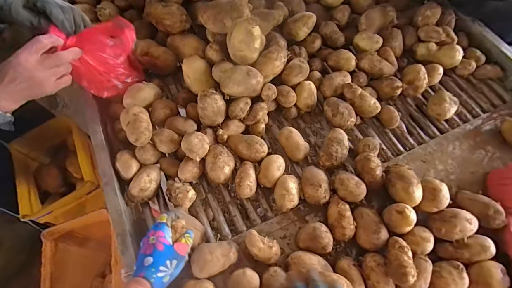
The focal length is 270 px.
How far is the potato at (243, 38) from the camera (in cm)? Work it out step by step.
Edges: (246, 17), (246, 65)
Real size: about 10.5 cm
Size in the image = 65 - 17 = 48 px
Depth = focal length * real size / size in the image = 270 * 10.5 / 48 = 59.1 cm
